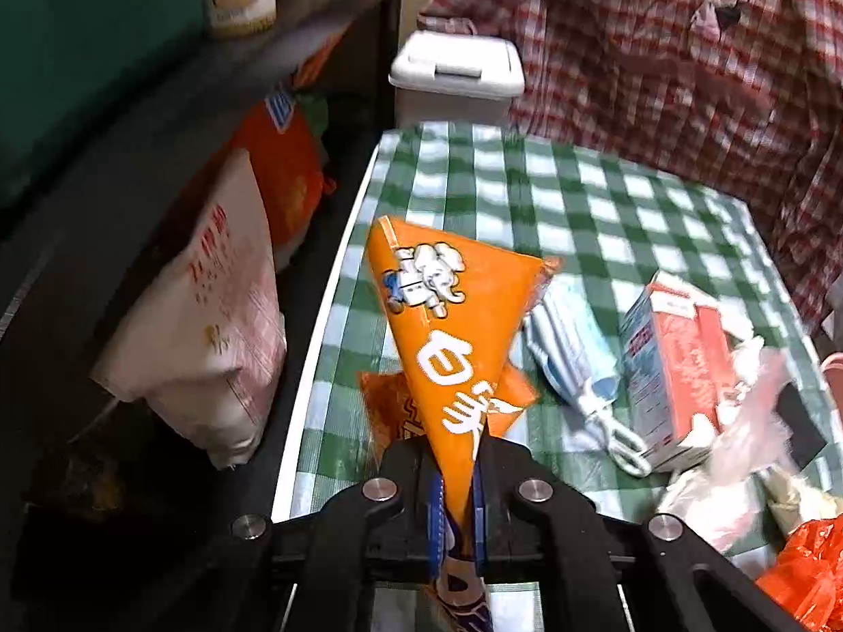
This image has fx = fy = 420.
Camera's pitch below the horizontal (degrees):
53
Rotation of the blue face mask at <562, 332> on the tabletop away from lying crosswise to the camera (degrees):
75
